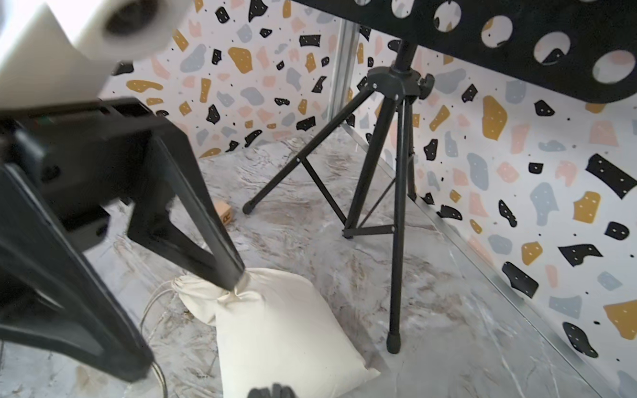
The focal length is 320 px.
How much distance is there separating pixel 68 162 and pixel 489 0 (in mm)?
334

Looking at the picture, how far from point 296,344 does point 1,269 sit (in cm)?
29.1

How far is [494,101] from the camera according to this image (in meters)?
0.53

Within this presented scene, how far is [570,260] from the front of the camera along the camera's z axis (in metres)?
0.49

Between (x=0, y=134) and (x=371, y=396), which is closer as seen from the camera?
(x=0, y=134)

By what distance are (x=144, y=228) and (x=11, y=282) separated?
68mm

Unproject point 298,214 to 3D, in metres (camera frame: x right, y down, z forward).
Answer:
(-0.041, 0.028, 0.600)

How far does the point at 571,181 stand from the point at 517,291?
0.18 meters

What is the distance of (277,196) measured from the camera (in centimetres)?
62.7

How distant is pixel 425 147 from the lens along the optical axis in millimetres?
663

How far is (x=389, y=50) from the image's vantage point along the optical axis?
2.245 feet

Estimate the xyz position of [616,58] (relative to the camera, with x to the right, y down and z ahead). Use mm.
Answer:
(220, -97, 284)

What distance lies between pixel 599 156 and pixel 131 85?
729mm

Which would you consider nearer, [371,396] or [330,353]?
[330,353]

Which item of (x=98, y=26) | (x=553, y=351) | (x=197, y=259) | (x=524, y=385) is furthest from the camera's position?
(x=553, y=351)

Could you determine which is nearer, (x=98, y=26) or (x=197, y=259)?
(x=98, y=26)

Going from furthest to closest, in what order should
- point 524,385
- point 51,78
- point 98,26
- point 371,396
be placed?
1. point 524,385
2. point 371,396
3. point 51,78
4. point 98,26

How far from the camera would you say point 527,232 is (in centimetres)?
53.0

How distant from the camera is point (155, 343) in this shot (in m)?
0.40

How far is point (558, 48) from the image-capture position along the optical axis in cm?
29.7

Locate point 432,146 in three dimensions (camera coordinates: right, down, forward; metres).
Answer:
(0.207, -0.090, 0.651)

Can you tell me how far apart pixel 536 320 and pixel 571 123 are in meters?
0.27

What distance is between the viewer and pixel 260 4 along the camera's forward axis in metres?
0.64
